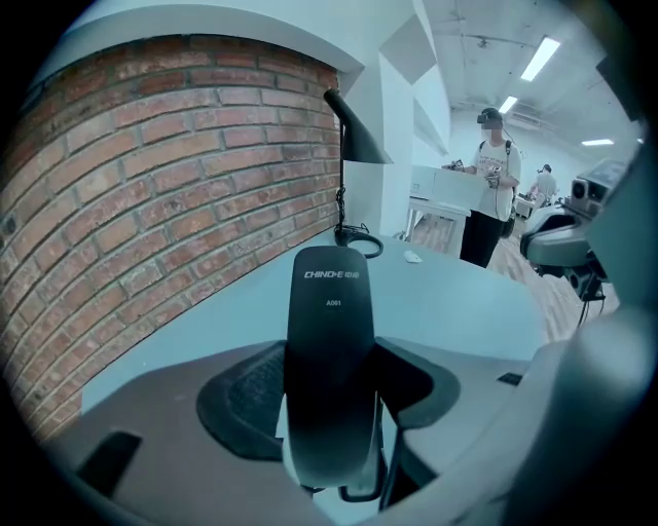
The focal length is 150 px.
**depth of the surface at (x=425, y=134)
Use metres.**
Roughly 1.379m from the viewpoint.

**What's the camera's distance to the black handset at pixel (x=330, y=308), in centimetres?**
That's 9.9cm.

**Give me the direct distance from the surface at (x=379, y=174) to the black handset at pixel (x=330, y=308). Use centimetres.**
That's roughly 61.2cm.

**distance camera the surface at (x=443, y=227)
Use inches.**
Estimated at 101.6in.

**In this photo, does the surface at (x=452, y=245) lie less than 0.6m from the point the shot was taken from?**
nope

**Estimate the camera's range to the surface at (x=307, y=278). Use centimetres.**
The camera is 10.5cm from the surface at (x=307, y=278).

